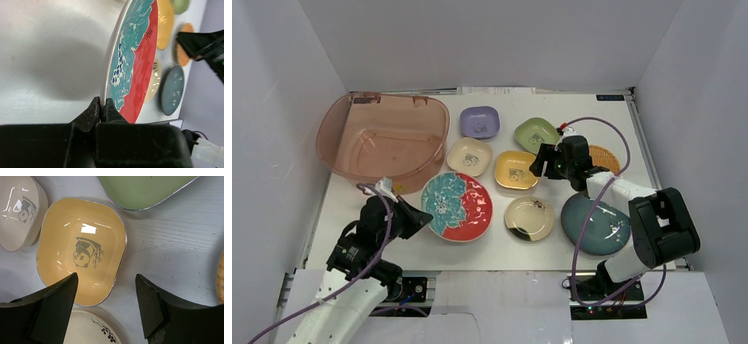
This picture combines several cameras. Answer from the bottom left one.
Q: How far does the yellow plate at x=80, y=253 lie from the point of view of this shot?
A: Around 0.229 m.
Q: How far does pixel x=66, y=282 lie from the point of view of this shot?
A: Around 0.115 m.
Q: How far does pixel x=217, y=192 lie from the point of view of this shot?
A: Around 0.154 m.
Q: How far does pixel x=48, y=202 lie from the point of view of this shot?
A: Around 0.244 m.
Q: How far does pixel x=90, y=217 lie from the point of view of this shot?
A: Around 0.210 m.
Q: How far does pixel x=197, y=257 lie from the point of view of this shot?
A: Around 0.164 m.
